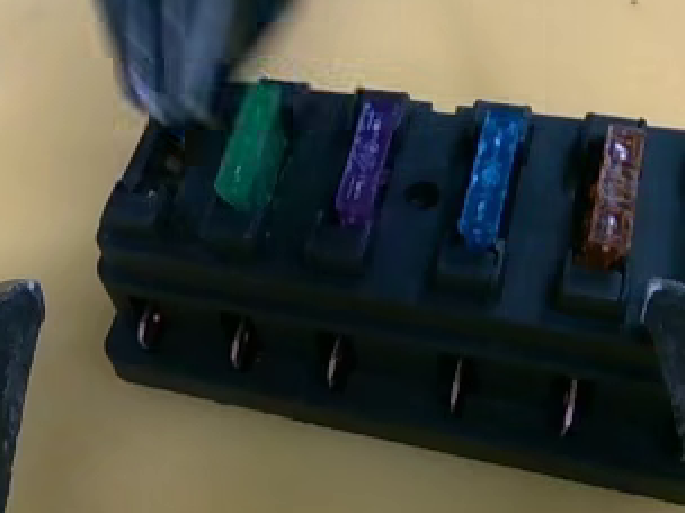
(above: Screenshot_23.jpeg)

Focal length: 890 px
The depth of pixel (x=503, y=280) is 119 millimetres.
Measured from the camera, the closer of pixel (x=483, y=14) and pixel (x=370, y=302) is pixel (x=370, y=302).
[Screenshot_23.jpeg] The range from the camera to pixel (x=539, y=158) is 129 millimetres.
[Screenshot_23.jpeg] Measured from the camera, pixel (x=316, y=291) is 120 millimetres away.
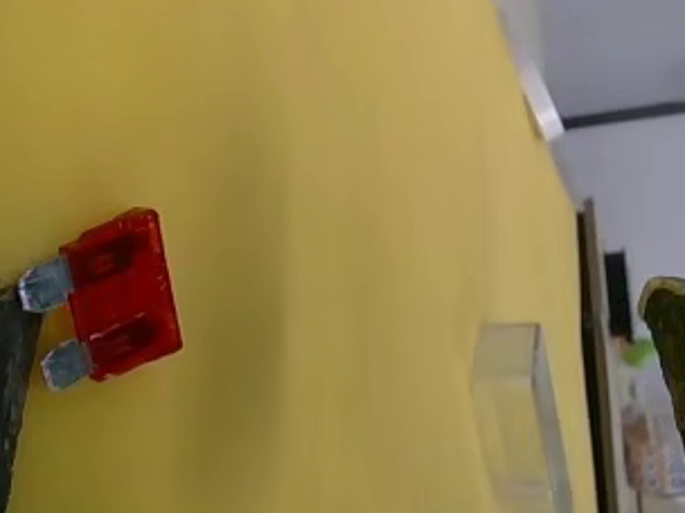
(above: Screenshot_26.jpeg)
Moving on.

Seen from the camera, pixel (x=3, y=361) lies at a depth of 82 millimetres.
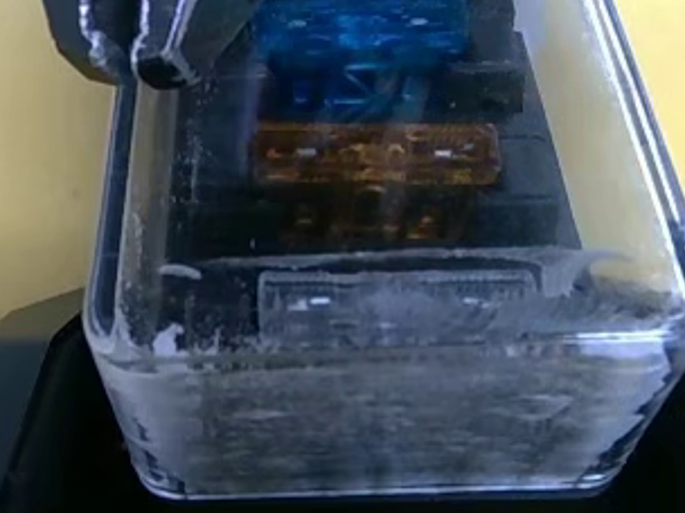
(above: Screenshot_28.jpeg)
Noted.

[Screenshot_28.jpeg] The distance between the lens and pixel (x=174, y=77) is 68 millimetres.
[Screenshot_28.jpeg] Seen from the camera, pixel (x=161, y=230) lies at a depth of 64 millimetres.
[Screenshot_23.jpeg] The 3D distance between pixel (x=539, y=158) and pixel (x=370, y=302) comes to 33 millimetres.
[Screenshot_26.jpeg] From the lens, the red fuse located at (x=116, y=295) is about 103 millimetres away.
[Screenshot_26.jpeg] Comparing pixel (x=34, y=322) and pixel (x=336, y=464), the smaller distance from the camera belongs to pixel (x=34, y=322).
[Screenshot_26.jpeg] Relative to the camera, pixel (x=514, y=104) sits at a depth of 508 millimetres.
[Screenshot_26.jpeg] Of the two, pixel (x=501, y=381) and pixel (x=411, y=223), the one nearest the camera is pixel (x=411, y=223).
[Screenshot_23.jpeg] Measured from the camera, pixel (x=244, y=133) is 126 millimetres away.
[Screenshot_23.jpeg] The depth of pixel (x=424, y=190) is 129 millimetres.
